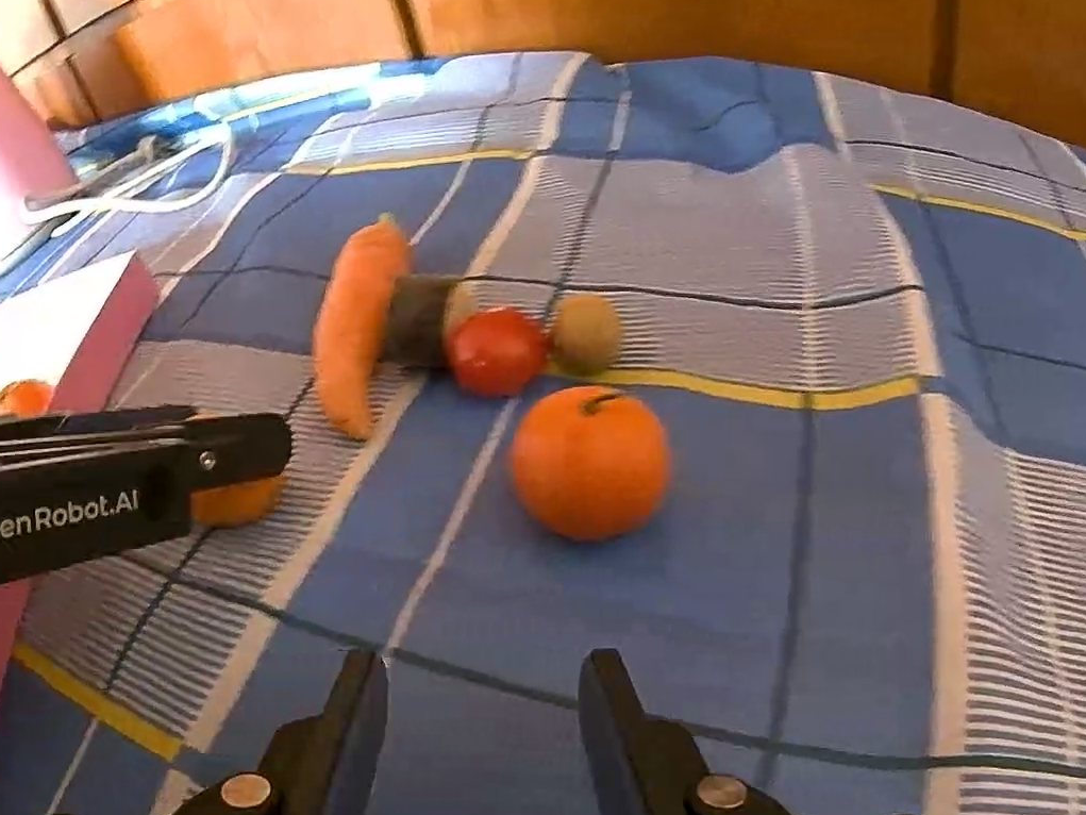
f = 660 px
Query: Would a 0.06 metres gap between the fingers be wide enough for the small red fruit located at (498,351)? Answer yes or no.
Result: Yes.
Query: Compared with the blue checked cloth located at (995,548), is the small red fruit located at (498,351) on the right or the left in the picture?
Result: Left.
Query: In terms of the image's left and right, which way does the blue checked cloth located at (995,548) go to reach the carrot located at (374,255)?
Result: Left.
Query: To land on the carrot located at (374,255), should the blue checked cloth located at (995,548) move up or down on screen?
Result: Up.
